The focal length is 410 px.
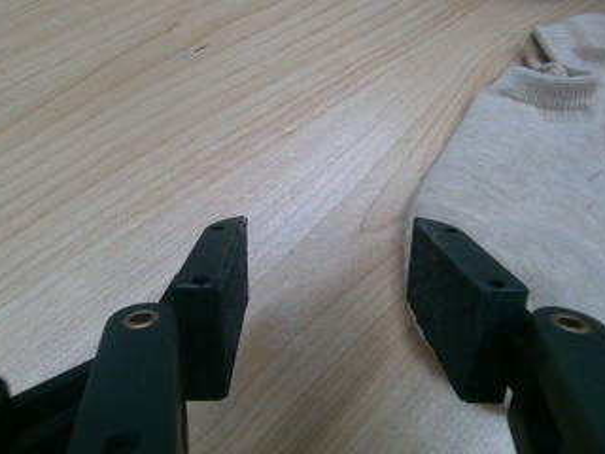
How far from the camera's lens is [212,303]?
71 millimetres

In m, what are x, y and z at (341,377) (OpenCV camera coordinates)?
(0.011, 0.042, 0.114)

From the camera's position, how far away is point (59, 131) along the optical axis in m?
0.15

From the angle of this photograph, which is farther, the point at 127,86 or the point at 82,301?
the point at 127,86

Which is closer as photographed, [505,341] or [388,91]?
[505,341]

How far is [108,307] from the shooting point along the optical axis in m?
0.12

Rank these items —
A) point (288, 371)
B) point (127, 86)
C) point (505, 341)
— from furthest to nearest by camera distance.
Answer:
point (127, 86) > point (288, 371) > point (505, 341)

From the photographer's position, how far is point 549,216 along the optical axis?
137 millimetres

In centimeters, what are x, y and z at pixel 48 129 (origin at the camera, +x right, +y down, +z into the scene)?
(-9.6, -3.7, 15.0)

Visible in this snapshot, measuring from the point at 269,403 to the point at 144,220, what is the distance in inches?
2.76

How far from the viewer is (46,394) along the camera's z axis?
0.199 feet

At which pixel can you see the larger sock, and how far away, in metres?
(579,150), 0.149 metres

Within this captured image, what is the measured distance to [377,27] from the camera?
0.19 m

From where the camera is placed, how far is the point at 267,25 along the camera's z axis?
0.19 metres

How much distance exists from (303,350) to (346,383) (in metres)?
0.01

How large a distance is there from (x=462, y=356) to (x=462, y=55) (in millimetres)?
151

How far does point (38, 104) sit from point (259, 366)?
13.2 cm

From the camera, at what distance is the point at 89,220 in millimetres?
133
